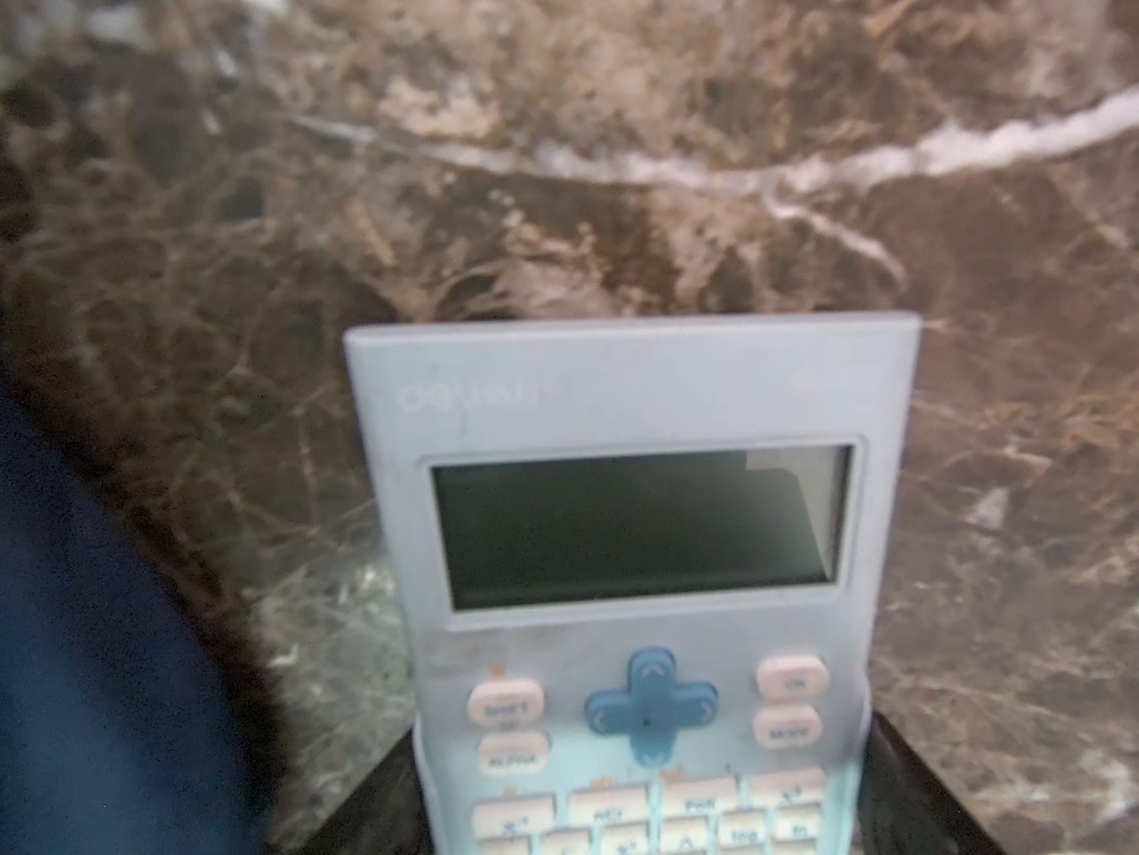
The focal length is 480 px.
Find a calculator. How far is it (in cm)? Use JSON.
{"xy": [636, 682], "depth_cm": 7.1}
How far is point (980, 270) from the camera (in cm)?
8.0
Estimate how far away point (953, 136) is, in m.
0.074
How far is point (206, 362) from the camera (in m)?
0.078
